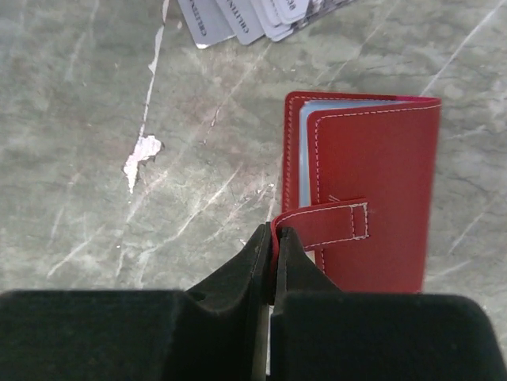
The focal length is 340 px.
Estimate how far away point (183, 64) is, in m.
0.176
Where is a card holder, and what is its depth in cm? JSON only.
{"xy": [359, 136], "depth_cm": 15.5}
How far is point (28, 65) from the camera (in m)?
0.176
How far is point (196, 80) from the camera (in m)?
0.179
